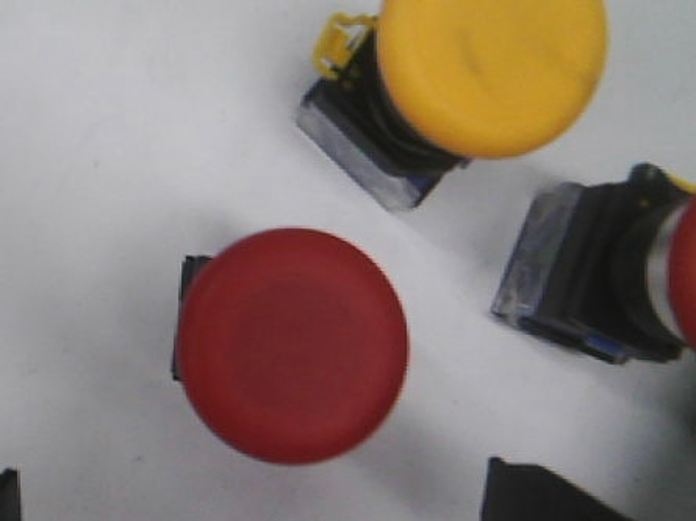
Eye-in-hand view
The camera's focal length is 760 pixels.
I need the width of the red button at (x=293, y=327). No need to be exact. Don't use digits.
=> Thirty-eight millimetres
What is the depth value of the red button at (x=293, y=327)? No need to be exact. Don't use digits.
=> One hundred twenty-three millimetres
